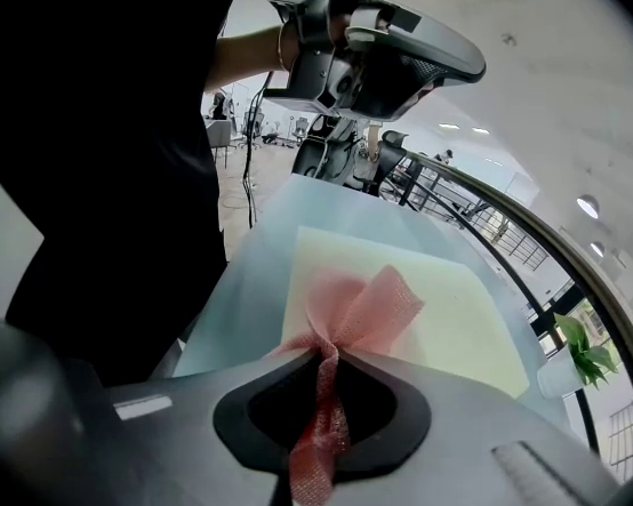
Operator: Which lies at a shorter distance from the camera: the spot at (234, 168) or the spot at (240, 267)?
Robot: The spot at (240, 267).
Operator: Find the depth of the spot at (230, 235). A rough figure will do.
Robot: 1.6 metres.
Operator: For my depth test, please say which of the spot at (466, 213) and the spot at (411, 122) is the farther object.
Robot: The spot at (411, 122).
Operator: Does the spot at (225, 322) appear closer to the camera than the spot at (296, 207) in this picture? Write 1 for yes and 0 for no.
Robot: 1
